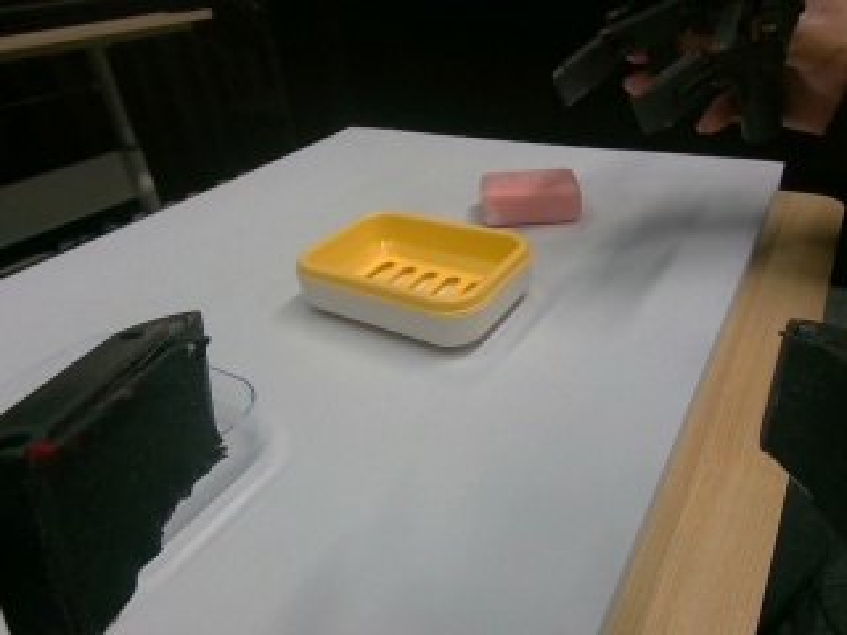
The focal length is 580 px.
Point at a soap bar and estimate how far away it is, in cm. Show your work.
Pixel: (530, 197)
Edges: (483, 197), (580, 197)
Apparent size = 580 - 483 = 97 px
Real size ≈ 7.4 cm
Depth = focal length × real size / apparent size = 580 × 7.4 / 97 = 44.2 cm
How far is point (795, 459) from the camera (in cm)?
8.7
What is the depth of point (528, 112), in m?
1.222
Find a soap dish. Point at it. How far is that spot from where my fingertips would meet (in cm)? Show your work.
Where the fingertips would meet: pixel (483, 355), depth ≈ 11.4 cm
Soap dish: pixel (419, 273), depth ≈ 38.1 cm
Forward = object depth - fingertip depth = 38.1 - 11.4 = 26.7 cm
Right of the fingertips ≈ -1.9 cm
Down from the fingertips ≈ -3.7 cm
Total distance = √(forward² + right² + down²) = √(26.7² + (-1.9)² + (-3.7)²) = 27.0 cm
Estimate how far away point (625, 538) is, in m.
0.214
